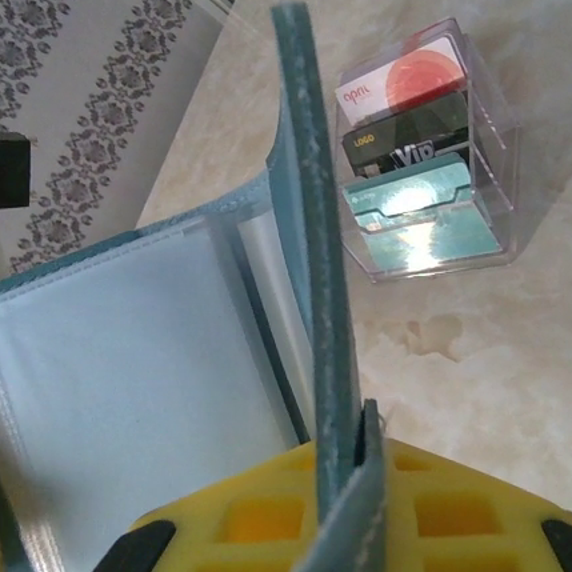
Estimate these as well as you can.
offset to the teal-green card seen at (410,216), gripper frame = 3.6 centimetres right, 3.5 centimetres down, 22.4 centimetres forward.
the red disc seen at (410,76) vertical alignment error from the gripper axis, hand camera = 4.0 centimetres up.
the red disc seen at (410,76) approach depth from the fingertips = 25.4 centimetres.
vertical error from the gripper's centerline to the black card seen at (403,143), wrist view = 0.3 centimetres up.
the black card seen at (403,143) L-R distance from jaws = 3.3 centimetres right.
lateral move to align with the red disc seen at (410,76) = 3.6 centimetres right.
